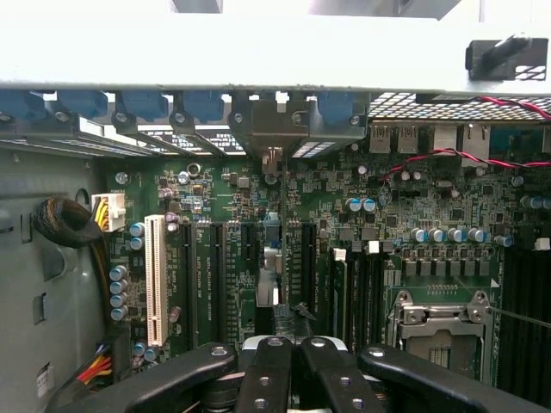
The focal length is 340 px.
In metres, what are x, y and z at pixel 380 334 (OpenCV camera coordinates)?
(0.074, 0.087, 0.236)

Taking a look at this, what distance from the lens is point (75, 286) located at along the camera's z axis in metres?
0.203

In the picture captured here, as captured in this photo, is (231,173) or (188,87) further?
(231,173)

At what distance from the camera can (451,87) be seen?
0.079 meters

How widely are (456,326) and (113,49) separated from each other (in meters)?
0.257

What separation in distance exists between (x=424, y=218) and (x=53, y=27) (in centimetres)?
22.5

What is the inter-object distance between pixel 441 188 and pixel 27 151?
0.243 meters

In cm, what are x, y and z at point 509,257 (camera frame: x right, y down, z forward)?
(16.5, 3.3, 23.6)

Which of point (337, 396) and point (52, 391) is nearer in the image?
point (337, 396)

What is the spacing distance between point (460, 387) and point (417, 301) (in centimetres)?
17.0

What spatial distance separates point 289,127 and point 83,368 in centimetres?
18.6

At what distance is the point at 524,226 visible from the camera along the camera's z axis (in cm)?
23.5

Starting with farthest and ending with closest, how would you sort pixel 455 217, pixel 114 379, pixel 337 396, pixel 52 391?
pixel 455 217 > pixel 114 379 > pixel 52 391 > pixel 337 396

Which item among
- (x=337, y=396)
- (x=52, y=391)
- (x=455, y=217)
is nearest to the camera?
(x=337, y=396)

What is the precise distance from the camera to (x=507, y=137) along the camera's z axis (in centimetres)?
22.5

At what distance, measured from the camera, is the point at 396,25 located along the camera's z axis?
0.254 ft

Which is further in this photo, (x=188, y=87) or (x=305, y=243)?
(x=305, y=243)

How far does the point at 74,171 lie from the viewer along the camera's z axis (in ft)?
0.658

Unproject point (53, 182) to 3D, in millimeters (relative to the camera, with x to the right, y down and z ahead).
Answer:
(-120, -15, 182)

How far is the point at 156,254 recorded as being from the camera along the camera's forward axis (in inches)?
8.65

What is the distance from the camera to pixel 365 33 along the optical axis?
77mm

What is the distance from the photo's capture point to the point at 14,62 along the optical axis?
7.6 cm

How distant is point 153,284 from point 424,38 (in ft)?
0.669
